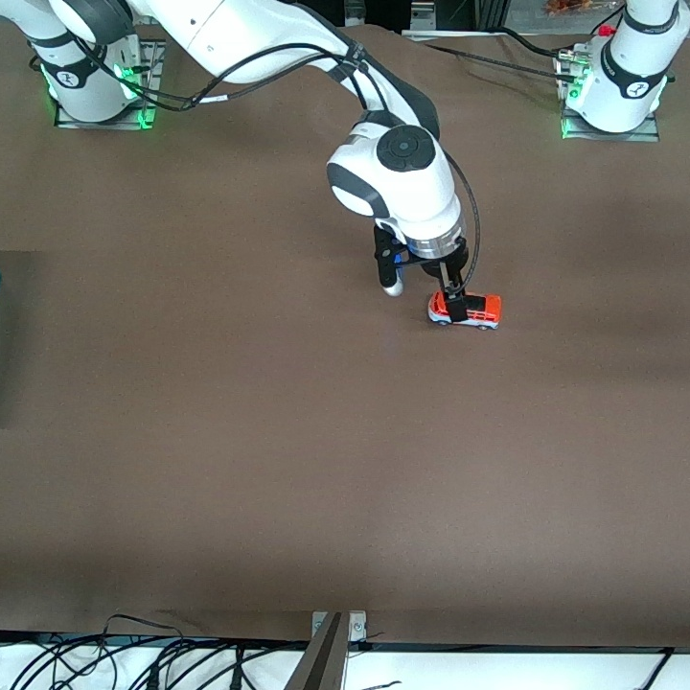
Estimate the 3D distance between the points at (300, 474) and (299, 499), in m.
0.04
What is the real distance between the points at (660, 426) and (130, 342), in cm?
92.8
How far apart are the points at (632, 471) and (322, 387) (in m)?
0.54
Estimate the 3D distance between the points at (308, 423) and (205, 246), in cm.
38.8
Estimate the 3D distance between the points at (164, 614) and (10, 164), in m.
0.90
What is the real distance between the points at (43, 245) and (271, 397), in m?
0.53
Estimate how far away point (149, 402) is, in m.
1.07
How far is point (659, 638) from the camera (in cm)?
95.6
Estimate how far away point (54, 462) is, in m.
1.04
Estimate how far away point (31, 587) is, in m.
0.98
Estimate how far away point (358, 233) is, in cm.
117.5
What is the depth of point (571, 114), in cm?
125.9
